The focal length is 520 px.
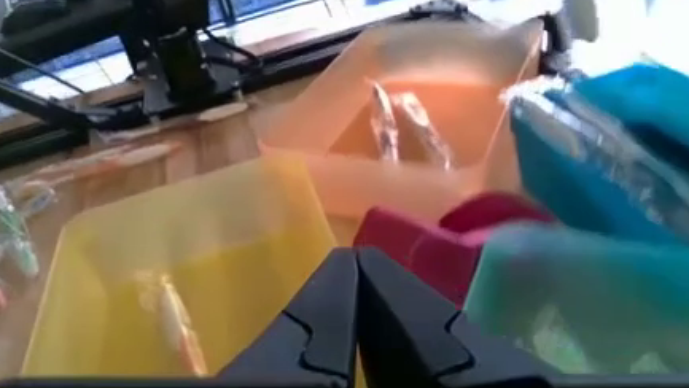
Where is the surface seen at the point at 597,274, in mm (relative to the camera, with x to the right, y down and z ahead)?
(130, 41, 276)

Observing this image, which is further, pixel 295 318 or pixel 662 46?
pixel 662 46

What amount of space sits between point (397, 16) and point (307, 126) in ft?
1.073

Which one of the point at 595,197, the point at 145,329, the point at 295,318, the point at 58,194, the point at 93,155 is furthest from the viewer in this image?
the point at 93,155

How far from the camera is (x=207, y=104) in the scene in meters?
0.621

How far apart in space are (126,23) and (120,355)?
0.768 metres

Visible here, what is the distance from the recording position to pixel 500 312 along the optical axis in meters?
0.282

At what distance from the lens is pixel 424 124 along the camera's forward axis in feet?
1.611

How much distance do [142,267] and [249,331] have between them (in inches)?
4.81

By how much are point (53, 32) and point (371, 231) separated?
80.7 cm

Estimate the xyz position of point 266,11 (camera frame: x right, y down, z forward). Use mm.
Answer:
(-564, -1309, 3621)

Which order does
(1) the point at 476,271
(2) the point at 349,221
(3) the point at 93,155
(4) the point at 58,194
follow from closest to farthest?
(1) the point at 476,271, (2) the point at 349,221, (4) the point at 58,194, (3) the point at 93,155

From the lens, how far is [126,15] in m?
0.921

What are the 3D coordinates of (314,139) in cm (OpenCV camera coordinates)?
(-3.0, -5.3, 49.1)

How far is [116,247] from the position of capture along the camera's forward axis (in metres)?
0.398

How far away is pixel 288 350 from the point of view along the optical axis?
6.3 centimetres

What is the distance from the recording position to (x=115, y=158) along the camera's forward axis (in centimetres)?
55.4

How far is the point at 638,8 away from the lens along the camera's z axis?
2.610 metres

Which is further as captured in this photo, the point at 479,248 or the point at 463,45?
the point at 463,45

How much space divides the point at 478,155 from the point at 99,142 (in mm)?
436

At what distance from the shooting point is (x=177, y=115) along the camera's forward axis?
0.613 m

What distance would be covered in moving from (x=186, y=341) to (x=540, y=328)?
0.216 m

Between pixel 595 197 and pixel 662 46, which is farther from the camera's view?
pixel 662 46
